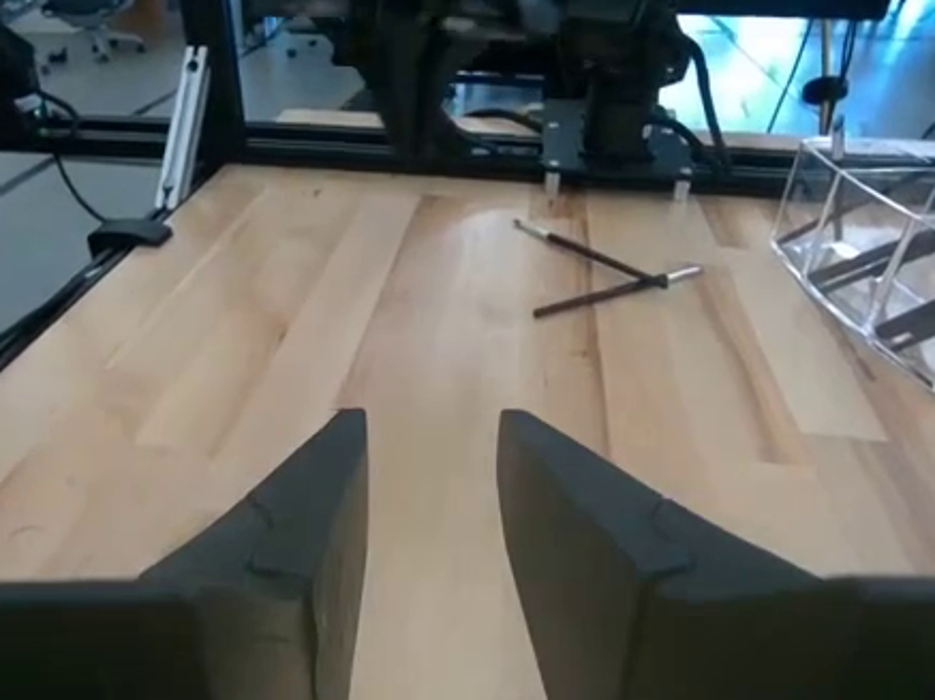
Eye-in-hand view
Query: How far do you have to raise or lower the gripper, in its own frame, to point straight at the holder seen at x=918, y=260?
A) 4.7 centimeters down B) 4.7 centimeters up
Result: A)
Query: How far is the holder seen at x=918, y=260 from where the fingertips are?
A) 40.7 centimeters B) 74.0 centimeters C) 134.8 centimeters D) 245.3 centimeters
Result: A)
